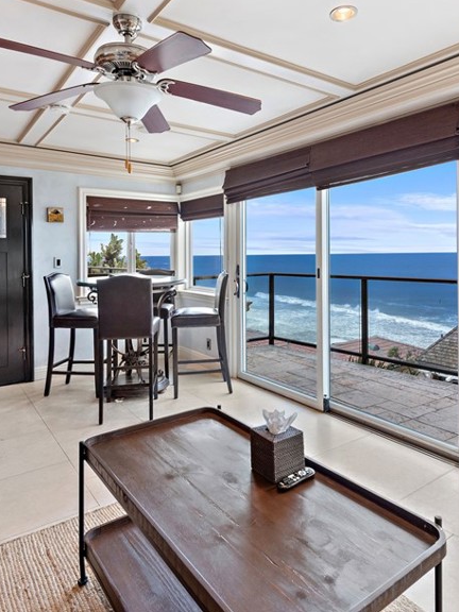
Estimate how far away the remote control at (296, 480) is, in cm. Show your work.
Edges: (277, 488), (314, 470)
Real size parallel to the image plane ≈ 15.1 cm
Size in the image = √((314 - 277)² + (488 - 470)²) = 41 px
Focal length ≈ 440 px
Distance from the camera = focal length × real size / size in the image = 440 × 15.1 / 41 = 162.0 cm
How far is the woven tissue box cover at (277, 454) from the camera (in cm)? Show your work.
Edges: (266, 425), (266, 481)
Real size parallel to the image plane ≈ 20.7 cm
Size in the image = 481 - 425 = 56 px
Distance from the camera = focal length × real size / size in the image = 440 × 20.7 / 56 = 162.6 cm
